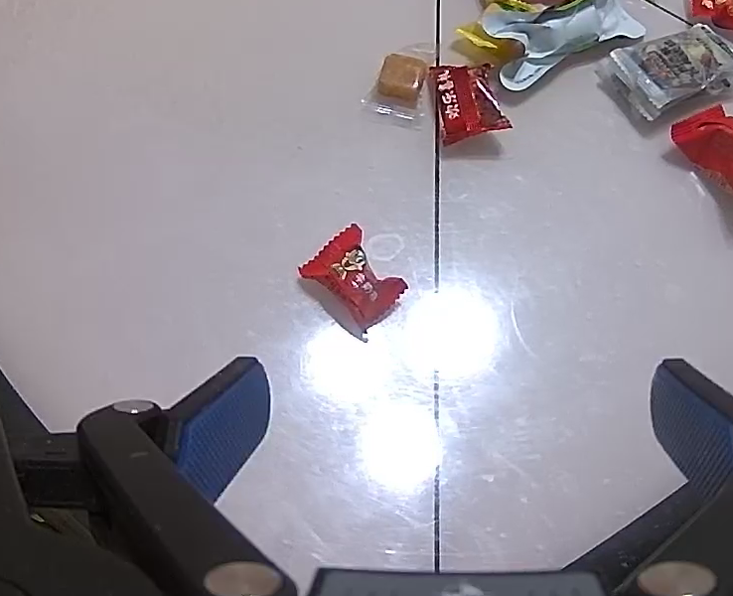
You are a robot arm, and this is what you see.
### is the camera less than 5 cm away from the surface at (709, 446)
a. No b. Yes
a. No

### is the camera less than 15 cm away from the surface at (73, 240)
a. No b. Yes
a. No

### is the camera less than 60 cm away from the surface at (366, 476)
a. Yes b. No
a. Yes

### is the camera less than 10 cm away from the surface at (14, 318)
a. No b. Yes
a. No

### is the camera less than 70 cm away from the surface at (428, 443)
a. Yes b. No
a. Yes

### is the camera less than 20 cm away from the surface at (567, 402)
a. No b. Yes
a. No

